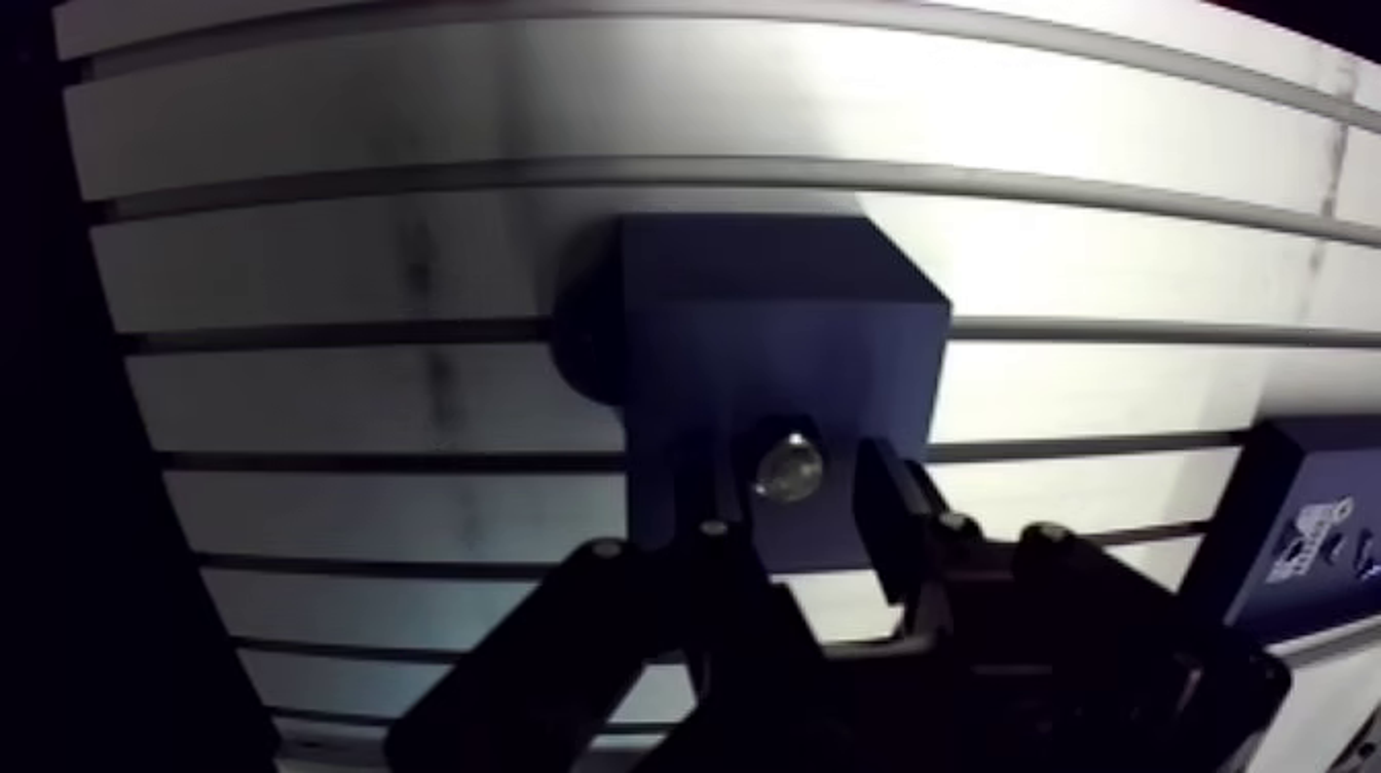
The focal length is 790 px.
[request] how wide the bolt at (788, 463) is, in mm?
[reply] About 17mm.
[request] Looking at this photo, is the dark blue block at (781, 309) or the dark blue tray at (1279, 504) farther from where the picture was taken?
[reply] The dark blue tray.
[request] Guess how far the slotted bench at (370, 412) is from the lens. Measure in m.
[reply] About 0.256m.
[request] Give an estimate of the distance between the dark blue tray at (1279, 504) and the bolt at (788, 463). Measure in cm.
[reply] About 25.6cm.
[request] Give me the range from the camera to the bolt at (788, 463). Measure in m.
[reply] About 0.178m.
